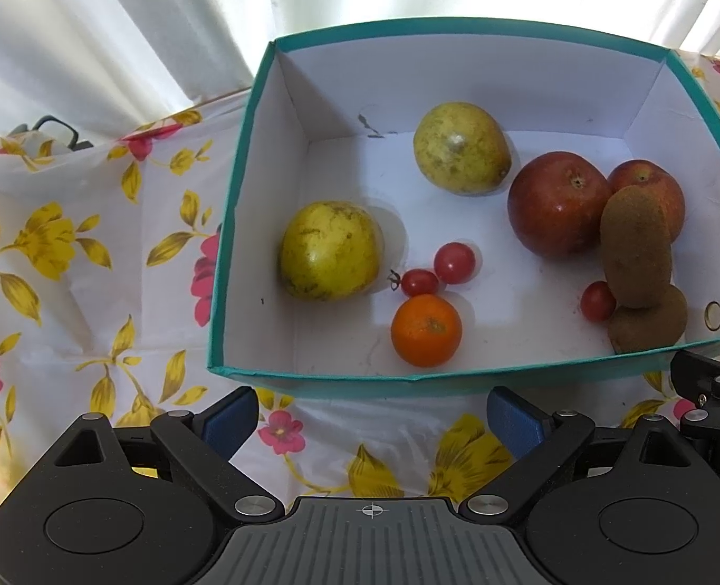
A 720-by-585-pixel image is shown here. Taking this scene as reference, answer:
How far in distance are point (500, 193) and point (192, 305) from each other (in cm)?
24.6

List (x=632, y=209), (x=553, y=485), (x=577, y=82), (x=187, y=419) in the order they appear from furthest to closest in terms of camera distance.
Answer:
(x=577, y=82) → (x=632, y=209) → (x=187, y=419) → (x=553, y=485)

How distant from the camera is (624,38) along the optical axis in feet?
0.593

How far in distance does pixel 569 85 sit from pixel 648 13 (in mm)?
249

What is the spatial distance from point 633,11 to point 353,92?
0.361 m

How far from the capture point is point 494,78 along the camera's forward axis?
23.8 centimetres

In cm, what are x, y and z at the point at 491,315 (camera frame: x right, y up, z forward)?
(8.5, -1.5, 24.5)

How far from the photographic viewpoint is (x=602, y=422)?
0.210 meters

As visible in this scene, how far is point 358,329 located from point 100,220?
249 mm

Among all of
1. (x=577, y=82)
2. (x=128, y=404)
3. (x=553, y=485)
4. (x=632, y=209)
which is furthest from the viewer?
(x=128, y=404)

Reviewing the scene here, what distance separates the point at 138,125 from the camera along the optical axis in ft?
1.217

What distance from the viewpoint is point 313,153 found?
12.08 inches

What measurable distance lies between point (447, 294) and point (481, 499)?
198 mm

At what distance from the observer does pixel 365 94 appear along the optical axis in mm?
263

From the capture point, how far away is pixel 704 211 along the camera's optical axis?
0.186m

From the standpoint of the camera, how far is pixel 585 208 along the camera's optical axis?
20.4 cm

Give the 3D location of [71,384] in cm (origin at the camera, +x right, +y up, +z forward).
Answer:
(-22.9, -7.2, 24.4)

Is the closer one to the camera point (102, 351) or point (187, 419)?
point (187, 419)

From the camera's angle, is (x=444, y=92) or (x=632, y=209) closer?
(x=632, y=209)

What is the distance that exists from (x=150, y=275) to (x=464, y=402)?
0.261 m

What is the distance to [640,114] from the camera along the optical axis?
23.9 cm

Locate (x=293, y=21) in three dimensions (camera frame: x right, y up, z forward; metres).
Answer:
(-0.060, 0.236, 0.281)
